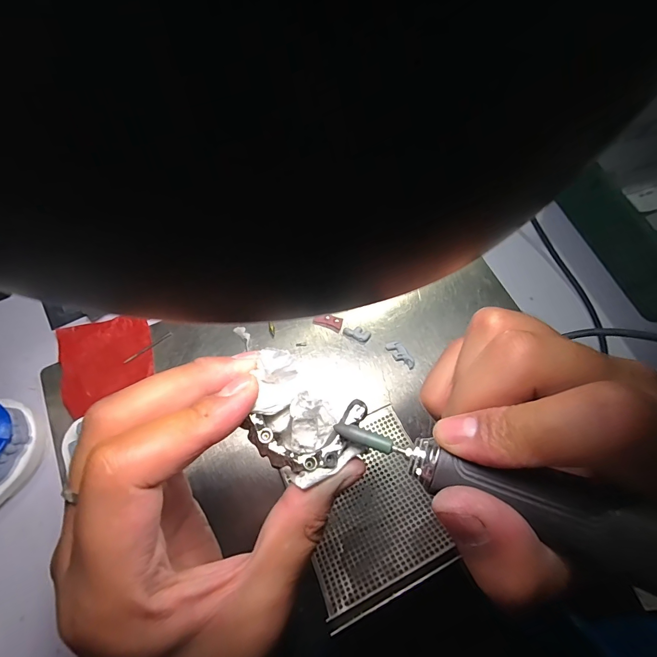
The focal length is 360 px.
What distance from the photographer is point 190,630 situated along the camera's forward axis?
119 millimetres

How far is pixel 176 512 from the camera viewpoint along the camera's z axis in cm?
16.3

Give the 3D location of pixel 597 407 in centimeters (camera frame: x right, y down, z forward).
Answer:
(6.8, 2.0, 9.2)

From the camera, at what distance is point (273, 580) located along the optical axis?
0.132 metres

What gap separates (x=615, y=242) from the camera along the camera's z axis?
0.318m

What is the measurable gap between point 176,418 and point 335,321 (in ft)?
0.688

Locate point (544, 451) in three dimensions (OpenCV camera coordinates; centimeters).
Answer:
(6.0, 3.4, 10.0)

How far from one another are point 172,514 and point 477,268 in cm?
31.1

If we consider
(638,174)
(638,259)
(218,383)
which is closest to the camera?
(218,383)

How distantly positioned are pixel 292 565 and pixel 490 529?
2.90 inches

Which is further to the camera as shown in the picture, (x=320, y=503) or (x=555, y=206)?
(x=555, y=206)

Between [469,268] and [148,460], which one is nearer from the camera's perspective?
[148,460]

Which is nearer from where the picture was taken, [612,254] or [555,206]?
[612,254]

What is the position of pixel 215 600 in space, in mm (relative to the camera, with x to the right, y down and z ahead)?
(-39, 94, 125)

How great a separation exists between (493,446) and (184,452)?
95mm

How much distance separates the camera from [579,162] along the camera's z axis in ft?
1.075

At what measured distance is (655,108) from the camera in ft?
0.986

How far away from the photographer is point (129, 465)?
105 mm

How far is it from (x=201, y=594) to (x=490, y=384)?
0.120 metres

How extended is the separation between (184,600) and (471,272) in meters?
0.321

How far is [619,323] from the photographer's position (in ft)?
1.061

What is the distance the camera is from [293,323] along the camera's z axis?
12.55 inches

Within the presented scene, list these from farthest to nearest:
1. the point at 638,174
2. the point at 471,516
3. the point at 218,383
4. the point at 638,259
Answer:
1. the point at 638,174
2. the point at 638,259
3. the point at 218,383
4. the point at 471,516
